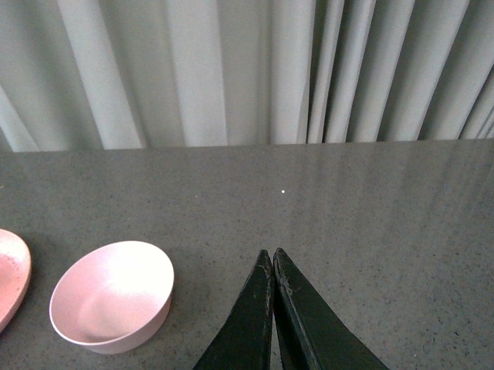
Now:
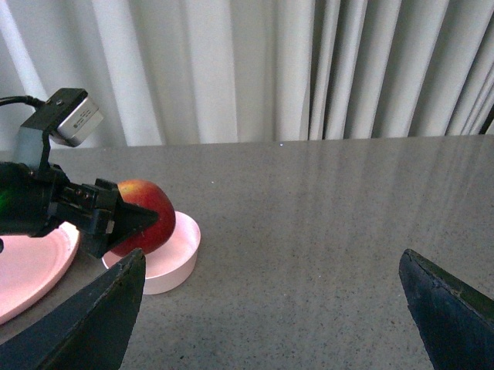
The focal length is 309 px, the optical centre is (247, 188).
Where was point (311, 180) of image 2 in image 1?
[309, 195]
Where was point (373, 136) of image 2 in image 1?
[379, 139]
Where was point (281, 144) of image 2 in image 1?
[276, 148]
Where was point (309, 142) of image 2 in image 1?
[307, 146]
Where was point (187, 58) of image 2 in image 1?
[169, 50]
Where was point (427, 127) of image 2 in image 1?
[438, 130]
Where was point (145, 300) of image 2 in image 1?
[105, 360]
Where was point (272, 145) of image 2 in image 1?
[266, 149]
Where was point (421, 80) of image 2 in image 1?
[435, 79]
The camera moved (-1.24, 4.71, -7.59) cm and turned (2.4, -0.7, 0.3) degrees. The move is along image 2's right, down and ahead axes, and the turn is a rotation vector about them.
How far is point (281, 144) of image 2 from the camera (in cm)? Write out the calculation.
In image 1: (276, 148)
Lens distortion: small
With the camera's turn undone = (276, 148) rotated by (-2.4, 0.7, -0.3) degrees = (279, 161)
Parallax in y = 161 − 144 = 17 px
Pixels from centre = 161 − 188 = -27 px
Depth = (focal length × move down − pixels from centre × move ahead) / parallax = (309 × 4.71 − (-27) × (-7.59)) / 17 = (1455.39 − 204.93) / 17 = 1250.46 / 17 = 73.6 cm
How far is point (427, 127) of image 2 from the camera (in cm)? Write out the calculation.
In image 1: (438, 130)
Lens distortion: small
With the camera's turn undone = (438, 130) rotated by (-2.4, 0.7, -0.3) degrees = (442, 142)
Parallax in x = 442 − 427 = 15 px
Pixels from centre = 442 − 247 = 195 px
Depth = (focal length × move right − pixels from centre × move ahead) / parallax = (309 × (-1.24) − 195 × (-7.59)) / 15 = (-383.16 − (-1480.05)) / 15 = 1096.89 / 15 = 73.1 cm
